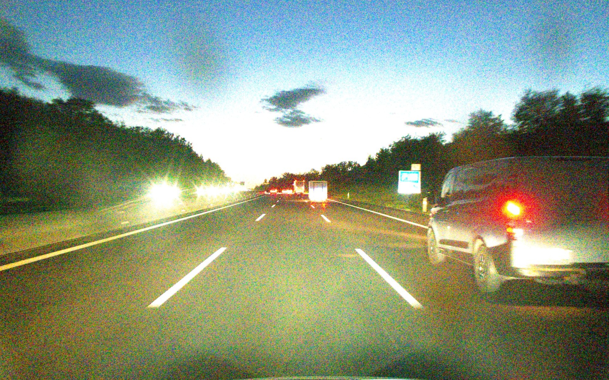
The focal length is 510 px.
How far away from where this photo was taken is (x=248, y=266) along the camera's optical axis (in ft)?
33.3

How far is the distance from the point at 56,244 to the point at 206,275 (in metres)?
6.89

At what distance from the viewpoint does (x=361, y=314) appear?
633cm

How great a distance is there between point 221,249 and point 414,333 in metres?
8.11

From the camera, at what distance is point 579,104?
126 feet

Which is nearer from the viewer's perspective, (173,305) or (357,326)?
(357,326)

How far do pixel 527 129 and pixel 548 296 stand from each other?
4606 centimetres

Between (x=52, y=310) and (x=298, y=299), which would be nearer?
(x=52, y=310)

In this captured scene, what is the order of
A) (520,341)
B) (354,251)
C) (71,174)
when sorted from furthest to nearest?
(71,174) > (354,251) > (520,341)

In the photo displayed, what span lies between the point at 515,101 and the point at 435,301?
45732mm

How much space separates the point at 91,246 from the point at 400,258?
7.95 metres

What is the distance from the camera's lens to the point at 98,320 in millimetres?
5880

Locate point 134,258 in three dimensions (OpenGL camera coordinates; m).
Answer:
(-3.79, -1.48, -11.08)

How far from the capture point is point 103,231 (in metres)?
17.7

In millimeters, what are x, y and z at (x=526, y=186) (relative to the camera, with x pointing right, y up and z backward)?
(2810, 13, -6621)

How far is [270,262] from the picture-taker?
35.0ft

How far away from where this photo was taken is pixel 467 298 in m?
7.44

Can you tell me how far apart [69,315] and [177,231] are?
11792mm

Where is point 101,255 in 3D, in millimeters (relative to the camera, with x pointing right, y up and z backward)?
(-4664, -1470, -11478)

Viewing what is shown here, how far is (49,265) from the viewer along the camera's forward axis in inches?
391

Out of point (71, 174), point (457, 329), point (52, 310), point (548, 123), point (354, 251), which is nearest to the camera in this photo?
point (457, 329)

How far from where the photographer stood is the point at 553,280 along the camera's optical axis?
232 inches

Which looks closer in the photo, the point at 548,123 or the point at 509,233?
the point at 509,233
